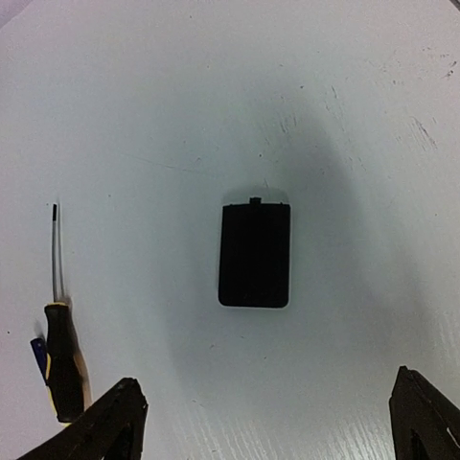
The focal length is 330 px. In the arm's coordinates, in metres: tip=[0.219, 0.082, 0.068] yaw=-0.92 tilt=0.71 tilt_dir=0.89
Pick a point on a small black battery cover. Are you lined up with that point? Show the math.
Small black battery cover: at (254, 255)
Spot straight below the gripper: (294, 358)
Error right in the picture ≈ -0.020 m
Error up in the picture ≈ 0.056 m
Picture right, in the arm's axes = (cos(yaw), sin(yaw)) = (cos(-0.92), sin(-0.92)) = (0.606, -0.796)
Picture up, in the arm's axes = (-sin(yaw), cos(yaw)) = (0.796, 0.606)
Move = error right · picture right + error up · picture up = -0.020 · (0.606, -0.796) + 0.056 · (0.796, 0.606) = (0.032, 0.050) m
Goal = tip + move = (0.219, 0.082) + (0.032, 0.050) = (0.251, 0.132) m
Length of the move = √(0.032² + 0.050²) = 0.059 m
Lined up (within 0.02 m)? 0.059 ≥ 0.02, so no
